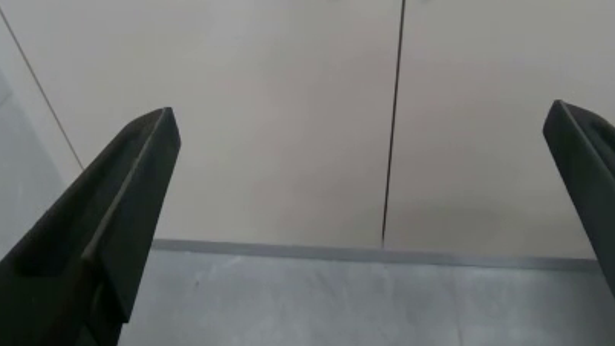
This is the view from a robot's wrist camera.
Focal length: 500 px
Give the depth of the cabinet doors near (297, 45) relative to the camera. roughly 467mm
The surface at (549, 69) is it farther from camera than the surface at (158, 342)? no
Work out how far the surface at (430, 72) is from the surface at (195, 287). roughly 525mm
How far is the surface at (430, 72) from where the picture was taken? roughly 475mm
